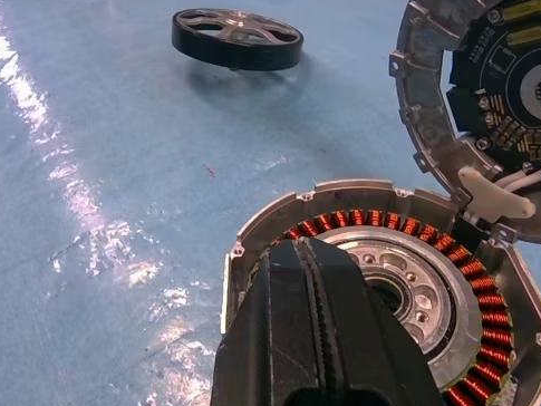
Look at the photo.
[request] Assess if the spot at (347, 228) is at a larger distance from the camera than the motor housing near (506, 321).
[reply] yes
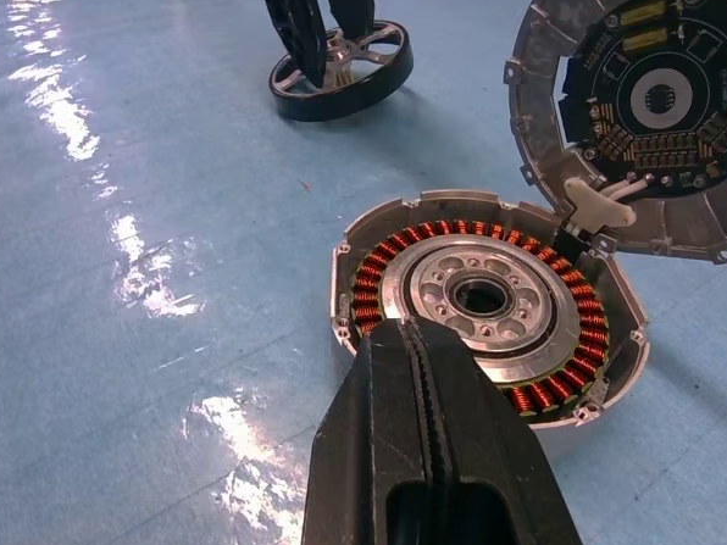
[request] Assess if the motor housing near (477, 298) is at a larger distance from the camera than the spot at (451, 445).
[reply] yes
